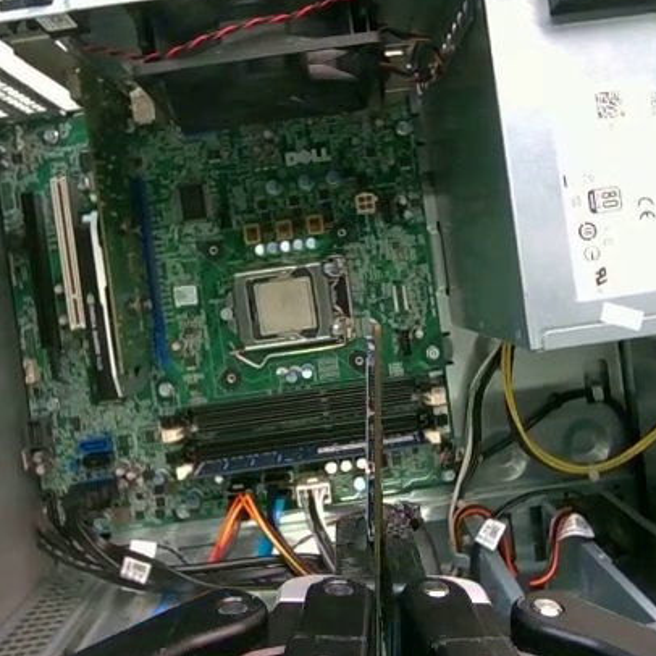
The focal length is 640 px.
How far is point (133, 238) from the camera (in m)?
0.341
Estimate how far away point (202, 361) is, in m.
0.371
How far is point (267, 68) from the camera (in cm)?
25.2
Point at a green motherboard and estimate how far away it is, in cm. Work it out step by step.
Position in the image: (204, 278)
Edge pixels: (16, 314), (431, 266)
Apparent size = √((431 - 16)² + (314 - 266)²) = 418 px
Physical size ≈ 24.2 cm
Depth = focal length · physical size / apparent size = 640 · 24.2 / 418 = 37.1 cm
